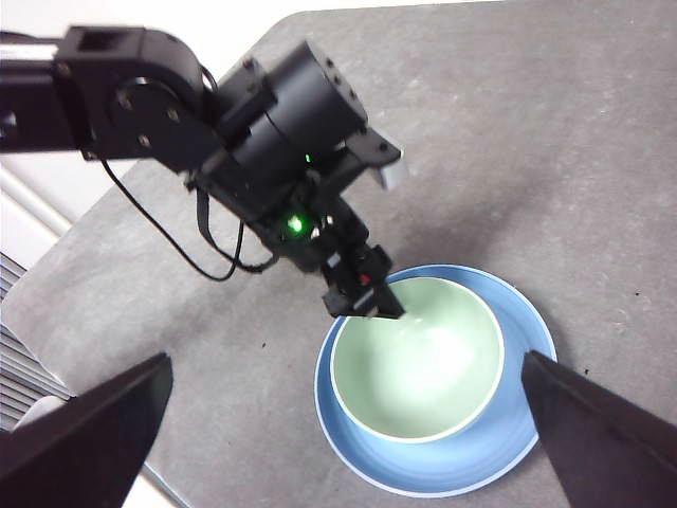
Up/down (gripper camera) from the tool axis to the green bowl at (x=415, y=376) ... Down
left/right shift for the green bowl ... Right by 0.058 m
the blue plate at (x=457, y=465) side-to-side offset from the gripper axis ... Right by 0.081 m
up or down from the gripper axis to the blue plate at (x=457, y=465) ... Down
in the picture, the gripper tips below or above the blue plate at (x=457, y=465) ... Above
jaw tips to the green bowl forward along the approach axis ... 0.239 m
